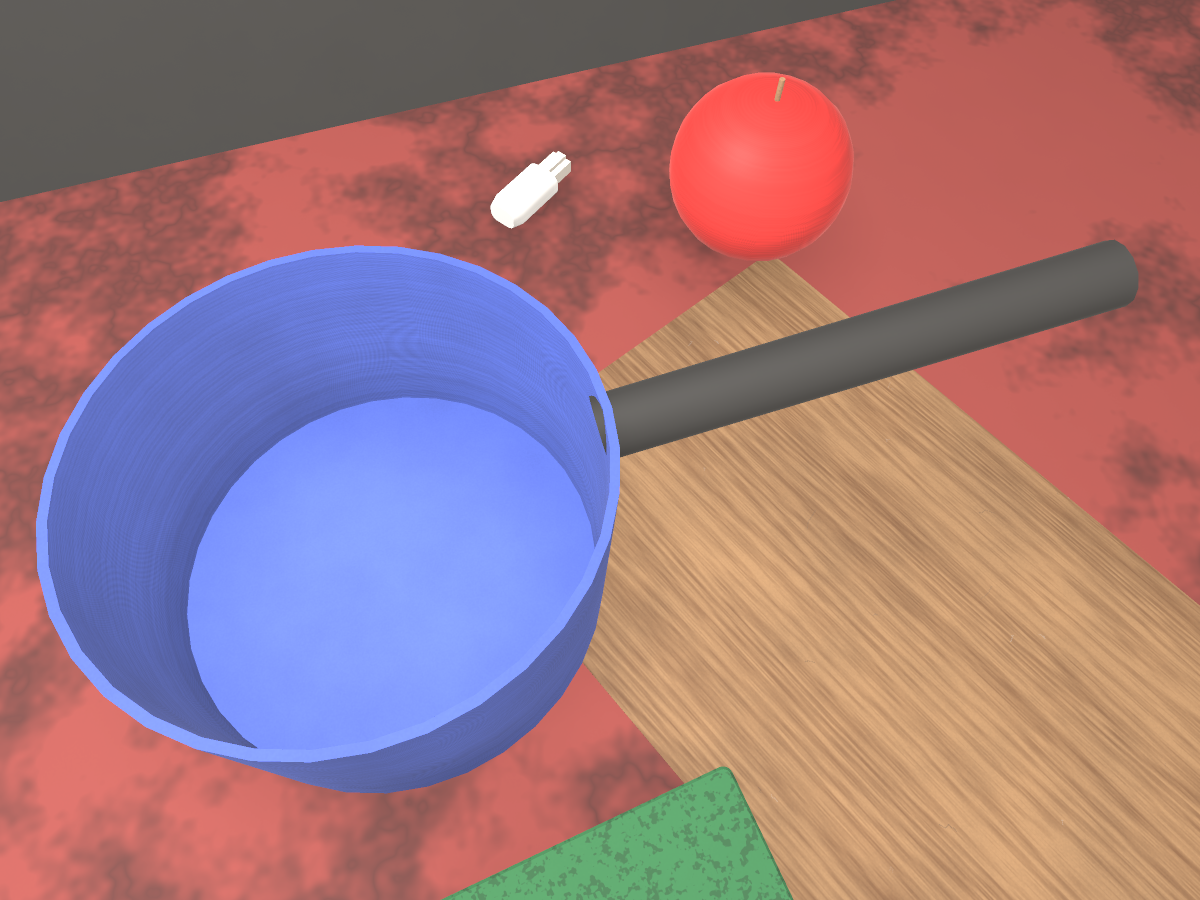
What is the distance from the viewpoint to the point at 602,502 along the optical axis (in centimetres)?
29.0

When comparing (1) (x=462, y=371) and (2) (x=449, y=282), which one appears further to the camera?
(1) (x=462, y=371)

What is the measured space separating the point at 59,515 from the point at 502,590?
0.492ft

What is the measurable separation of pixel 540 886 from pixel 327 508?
0.17 metres

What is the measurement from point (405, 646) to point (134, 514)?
10.5 centimetres

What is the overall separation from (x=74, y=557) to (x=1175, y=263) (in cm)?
49.5

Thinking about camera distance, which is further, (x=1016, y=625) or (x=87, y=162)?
(x=87, y=162)

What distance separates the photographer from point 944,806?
297mm

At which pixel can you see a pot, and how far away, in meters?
(405,496), 0.345 meters

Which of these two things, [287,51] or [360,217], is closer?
[360,217]

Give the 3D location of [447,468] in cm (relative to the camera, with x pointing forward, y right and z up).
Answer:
(35.1, -6.4, -0.8)

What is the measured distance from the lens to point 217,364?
0.30 m

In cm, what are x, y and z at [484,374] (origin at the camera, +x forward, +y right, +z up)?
(34.0, -4.7, 3.1)

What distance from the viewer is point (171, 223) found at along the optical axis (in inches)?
16.42

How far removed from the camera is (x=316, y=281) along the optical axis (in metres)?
0.30

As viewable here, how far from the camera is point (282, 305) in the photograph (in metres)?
0.30

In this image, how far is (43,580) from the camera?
23.0 cm

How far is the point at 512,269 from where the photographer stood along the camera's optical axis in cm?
40.8
